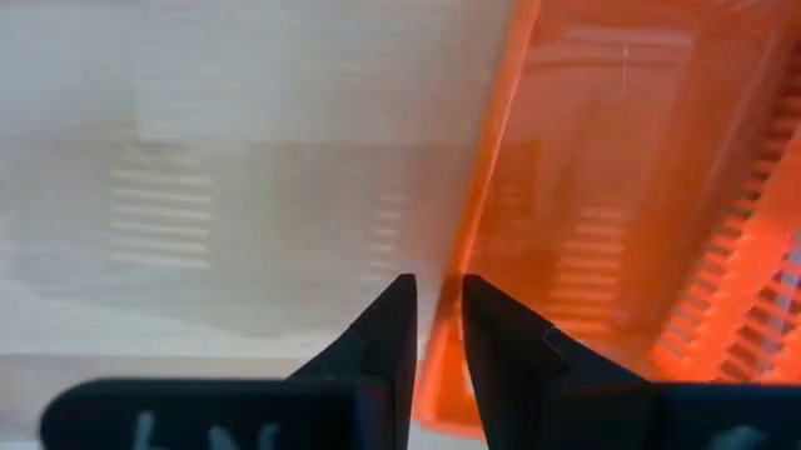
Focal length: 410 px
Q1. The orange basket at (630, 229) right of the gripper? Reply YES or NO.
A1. YES.

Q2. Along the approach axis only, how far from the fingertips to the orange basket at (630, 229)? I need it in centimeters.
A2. 4.7 cm.

